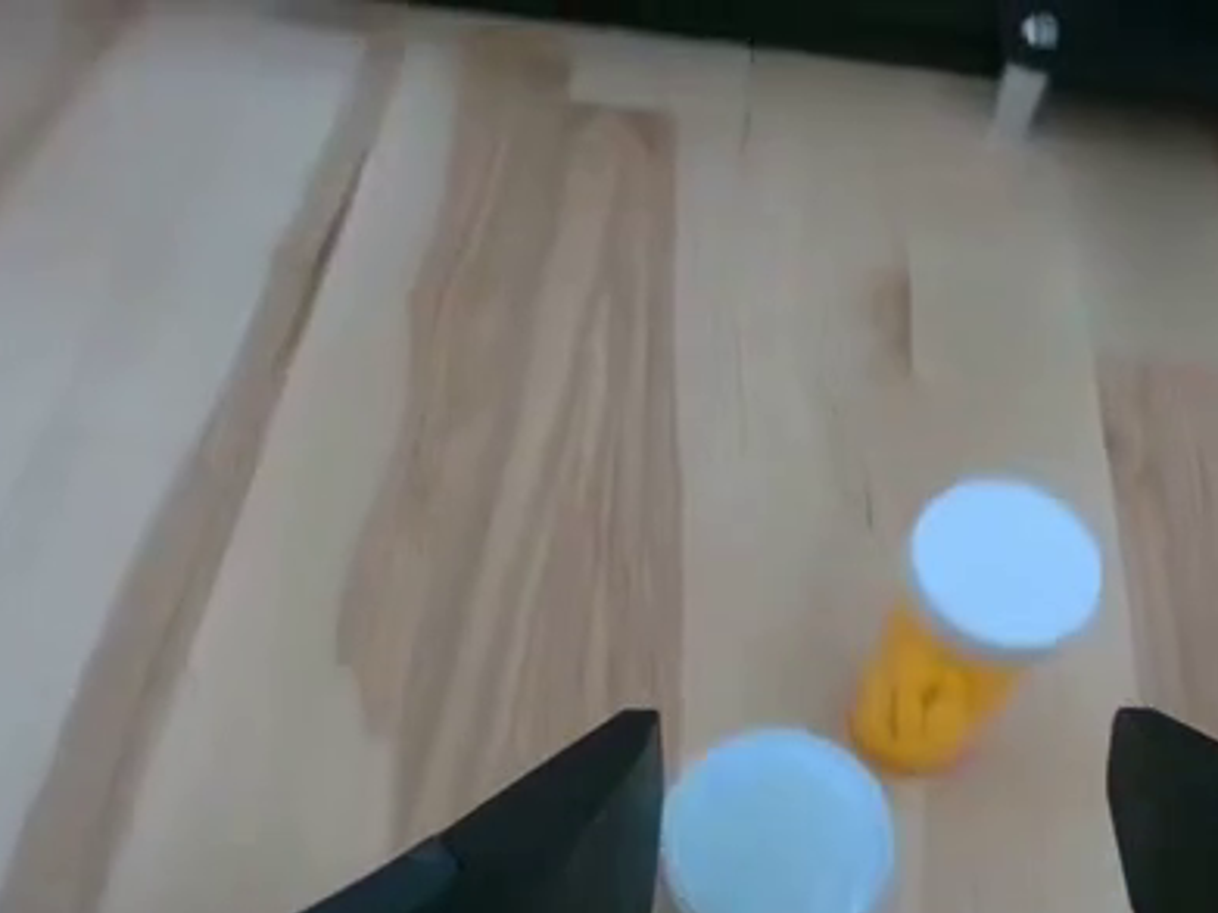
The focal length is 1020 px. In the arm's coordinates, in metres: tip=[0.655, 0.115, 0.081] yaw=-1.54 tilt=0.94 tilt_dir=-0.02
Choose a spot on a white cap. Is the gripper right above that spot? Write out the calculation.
White cap: pixel (780, 827)
Going straight down, the gripper lands at: (843, 775)
Offset right in the picture: about -0.007 m
Offset up in the picture: about -0.006 m
Picture right, in the arm's axes = (cos(yaw), sin(yaw)) = (cos(-1.54), sin(-1.54)) = (0.031, -1.000)
Picture up, in the arm's axes = (-sin(yaw), cos(yaw)) = (1.000, 0.031)
Move = offset right * picture right + offset up * picture up = -0.007 * (0.031, -1.000) + (-0.006) * (1.000, 0.031) = (-0.006, 0.007) m
New position = tip + move = (0.655, 0.115) + (-0.006, 0.007) = (0.649, 0.122) m
Length of the move = sqrt((-0.006)^2 + 0.007^2) = 0.009 m
Lined up (within 0.02 m)? 0.009 < 0.02, so yes
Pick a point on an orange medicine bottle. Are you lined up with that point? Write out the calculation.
Orange medicine bottle: pixel (1001, 546)
Going straight down, the gripper lands at: (843, 775)
Offset right in the picture: about 0.023 m
Offset up in the picture: about 0.033 m
Picture right, in the arm's axes = (cos(yaw), sin(yaw)) = (cos(-1.54), sin(-1.54)) = (0.031, -1.000)
Picture up, in the arm's axes = (-sin(yaw), cos(yaw)) = (1.000, 0.031)
Move = offset right * picture right + offset up * picture up = 0.023 * (0.031, -1.000) + 0.033 * (1.000, 0.031) = (0.034, -0.022) m
New position = tip + move = (0.655, 0.115) + (0.034, -0.022) = (0.689, 0.093) m
Length of the move = sqrt(0.034^2 + (-0.022)^2) = 0.040 m
Lined up (within 0.02 m)? 0.040 >= 0.02, so no
